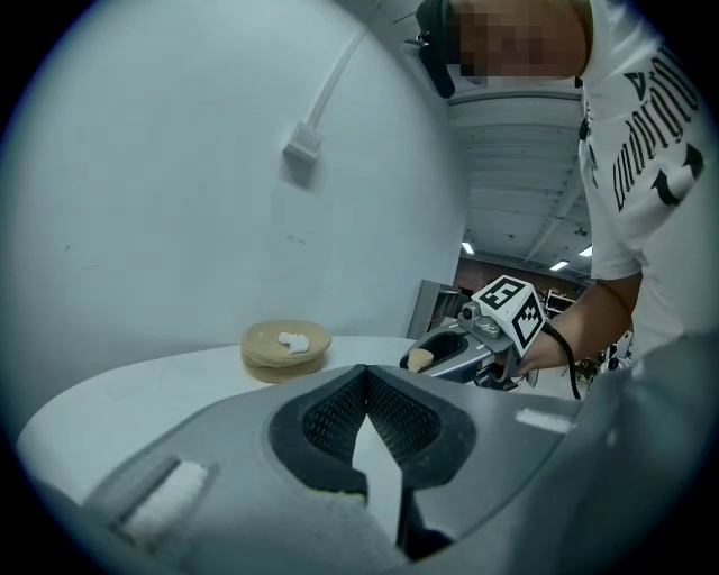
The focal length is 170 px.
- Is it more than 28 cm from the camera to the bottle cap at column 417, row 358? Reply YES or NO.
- NO
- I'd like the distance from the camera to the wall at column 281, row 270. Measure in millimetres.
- It's 461 mm away.
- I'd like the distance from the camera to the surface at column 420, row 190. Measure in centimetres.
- It's 88.3 cm away.
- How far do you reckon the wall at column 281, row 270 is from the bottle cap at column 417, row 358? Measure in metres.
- Roughly 0.422 m in a straight line.
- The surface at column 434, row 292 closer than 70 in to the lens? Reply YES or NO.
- YES
